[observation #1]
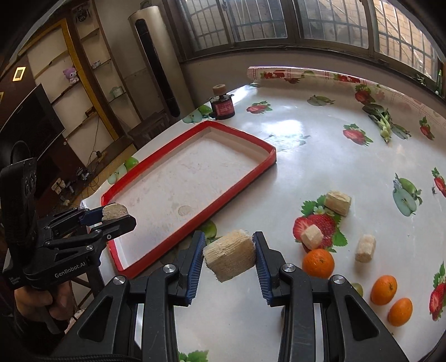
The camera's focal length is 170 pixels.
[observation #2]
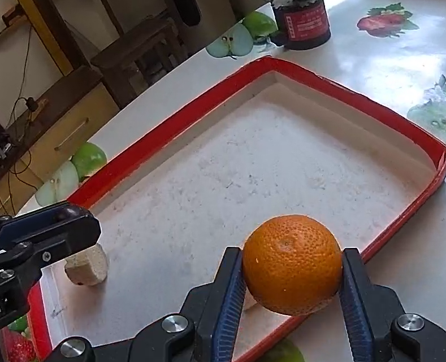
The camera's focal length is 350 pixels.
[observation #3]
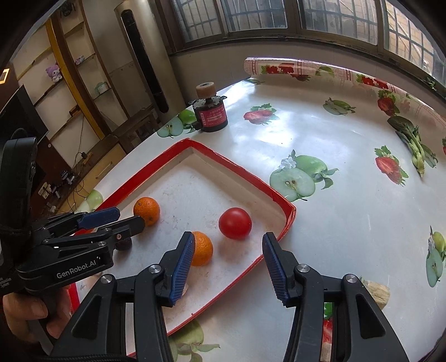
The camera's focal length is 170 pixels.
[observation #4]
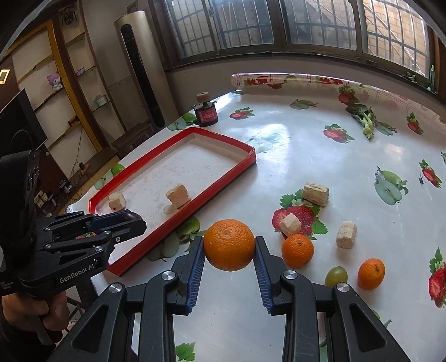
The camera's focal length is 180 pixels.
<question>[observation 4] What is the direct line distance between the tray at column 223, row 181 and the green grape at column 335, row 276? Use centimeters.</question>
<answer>Somewhere around 19.8 centimetres.</answer>
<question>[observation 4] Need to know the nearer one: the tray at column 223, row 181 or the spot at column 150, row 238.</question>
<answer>The spot at column 150, row 238 is closer.</answer>
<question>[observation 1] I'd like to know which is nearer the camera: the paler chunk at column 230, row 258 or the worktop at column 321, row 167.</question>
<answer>The paler chunk is in front.</answer>
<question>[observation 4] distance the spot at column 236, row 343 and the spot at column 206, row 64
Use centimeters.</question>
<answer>They're about 193.6 centimetres apart.</answer>
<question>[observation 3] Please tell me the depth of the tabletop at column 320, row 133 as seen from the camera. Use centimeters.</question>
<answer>Close to 25.4 centimetres.</answer>
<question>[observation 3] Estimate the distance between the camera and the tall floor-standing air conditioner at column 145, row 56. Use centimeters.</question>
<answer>Close to 113.2 centimetres.</answer>
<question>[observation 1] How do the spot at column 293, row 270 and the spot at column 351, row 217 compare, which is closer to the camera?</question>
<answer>The closer one is the spot at column 293, row 270.</answer>
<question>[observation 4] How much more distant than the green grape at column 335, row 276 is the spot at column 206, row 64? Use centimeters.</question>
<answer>The gap is 138.4 centimetres.</answer>
